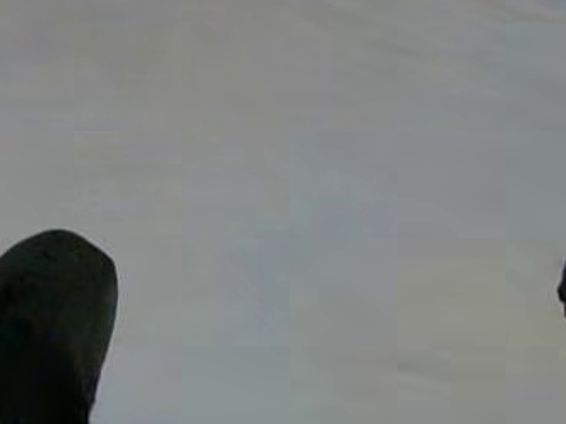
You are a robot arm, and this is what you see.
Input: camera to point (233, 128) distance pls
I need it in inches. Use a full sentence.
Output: In this image, the depth of point (233, 128) is roughly 16.3 in.
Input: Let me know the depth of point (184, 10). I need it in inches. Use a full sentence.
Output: From the viewpoint of this photo, point (184, 10) is 21.9 in away.
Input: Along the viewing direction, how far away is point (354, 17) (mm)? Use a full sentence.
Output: Measured from the camera, point (354, 17) is 502 mm away.
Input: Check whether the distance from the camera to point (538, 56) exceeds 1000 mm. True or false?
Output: false
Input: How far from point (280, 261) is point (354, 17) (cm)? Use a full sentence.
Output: The direct distance between point (354, 17) and point (280, 261) works out to 24.9 cm.
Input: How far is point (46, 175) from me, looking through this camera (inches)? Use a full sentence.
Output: In camera coordinates, point (46, 175) has a depth of 16.0 in.
